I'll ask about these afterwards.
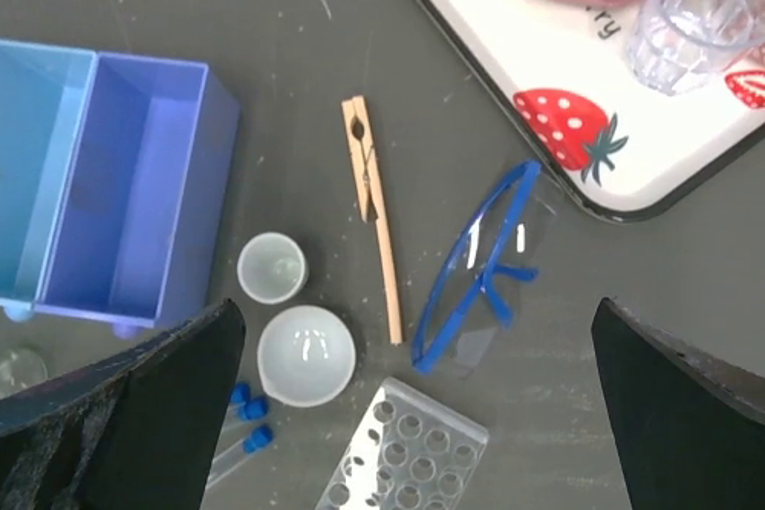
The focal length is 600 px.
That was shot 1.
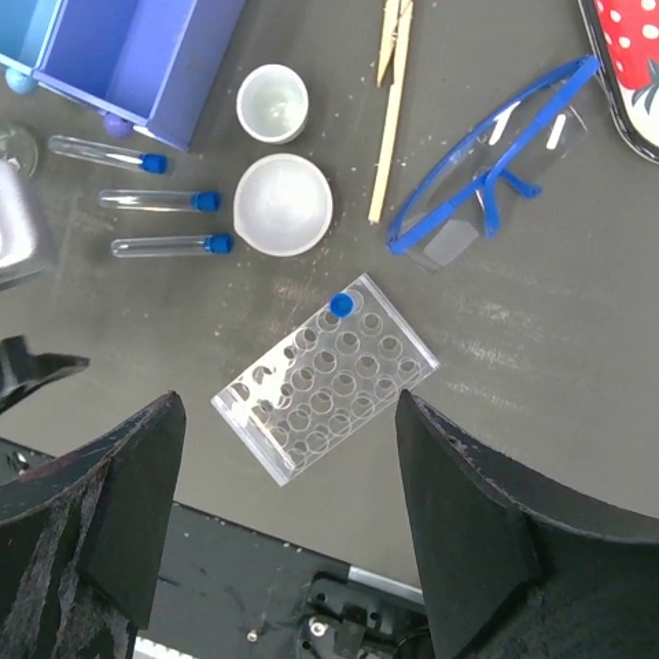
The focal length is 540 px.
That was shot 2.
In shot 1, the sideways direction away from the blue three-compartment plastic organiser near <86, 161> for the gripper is right.
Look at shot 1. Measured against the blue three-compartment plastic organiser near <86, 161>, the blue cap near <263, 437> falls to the right in the image.
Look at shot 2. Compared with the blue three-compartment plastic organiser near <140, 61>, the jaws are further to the right in the image.
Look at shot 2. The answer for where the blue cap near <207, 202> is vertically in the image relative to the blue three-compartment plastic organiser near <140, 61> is down.
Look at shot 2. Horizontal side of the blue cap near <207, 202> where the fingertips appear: right
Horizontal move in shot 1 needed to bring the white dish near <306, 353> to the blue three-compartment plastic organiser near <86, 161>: left.
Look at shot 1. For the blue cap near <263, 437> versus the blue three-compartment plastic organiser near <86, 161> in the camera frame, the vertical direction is down.
